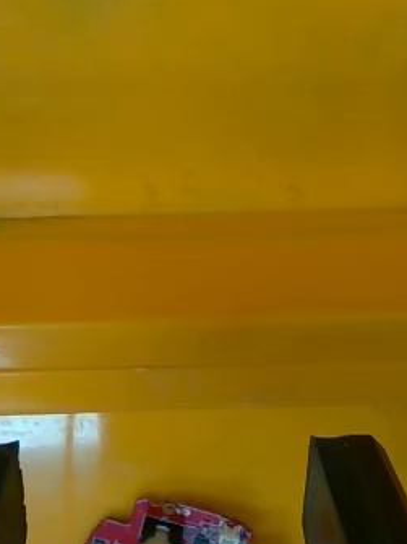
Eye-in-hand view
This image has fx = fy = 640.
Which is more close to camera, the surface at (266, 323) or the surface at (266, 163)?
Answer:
Should be the surface at (266, 323).
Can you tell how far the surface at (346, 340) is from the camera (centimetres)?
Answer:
18.5 cm, roughly.
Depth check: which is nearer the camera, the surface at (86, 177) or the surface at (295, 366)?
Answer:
Should be the surface at (295, 366).
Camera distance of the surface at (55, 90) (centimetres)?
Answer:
The camera is 20.9 cm from the surface at (55, 90).
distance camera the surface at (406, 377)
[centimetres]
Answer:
19.2 cm.
